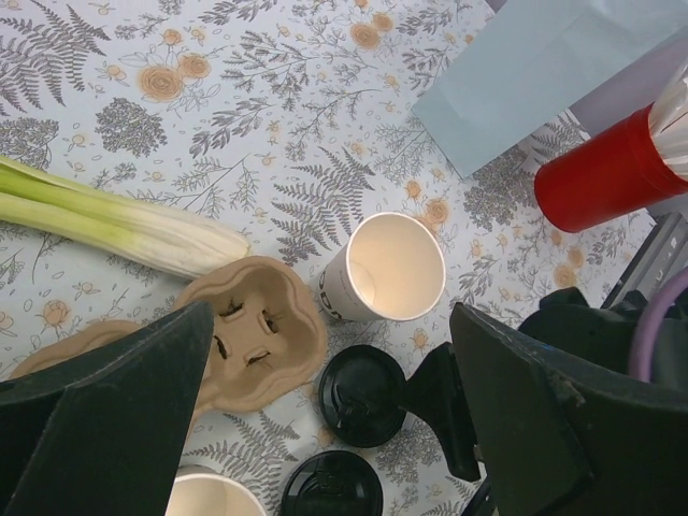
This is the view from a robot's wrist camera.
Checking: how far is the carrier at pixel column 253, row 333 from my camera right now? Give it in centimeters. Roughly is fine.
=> roughly 35 cm
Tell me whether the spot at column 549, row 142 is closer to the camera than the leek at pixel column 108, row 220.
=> nope
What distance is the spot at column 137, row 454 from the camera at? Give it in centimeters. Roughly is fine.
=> roughly 9 cm
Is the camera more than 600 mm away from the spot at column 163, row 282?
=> nope
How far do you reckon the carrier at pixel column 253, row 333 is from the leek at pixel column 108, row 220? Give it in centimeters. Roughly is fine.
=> roughly 15 cm
